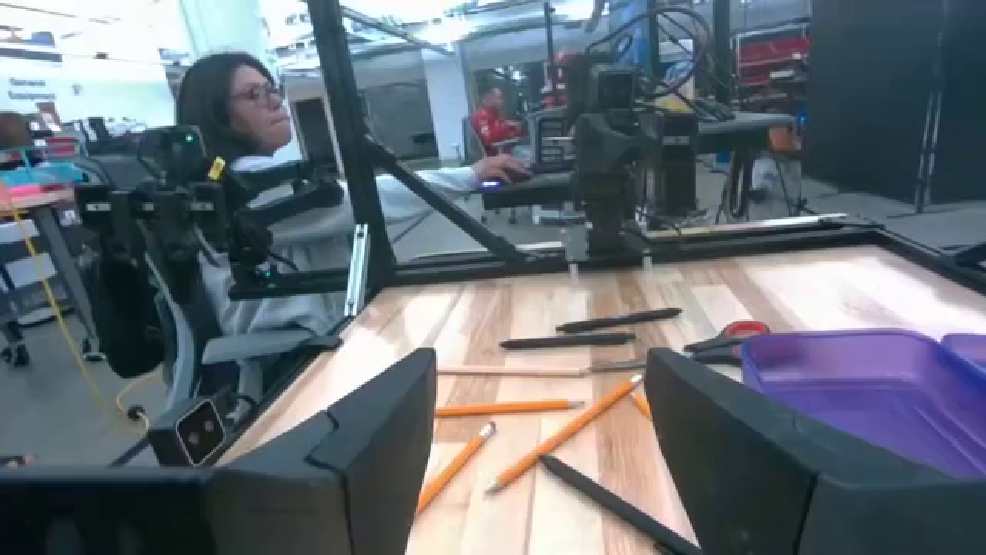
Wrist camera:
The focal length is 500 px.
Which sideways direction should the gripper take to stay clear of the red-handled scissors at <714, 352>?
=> left
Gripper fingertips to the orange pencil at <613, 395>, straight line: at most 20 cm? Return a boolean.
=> false
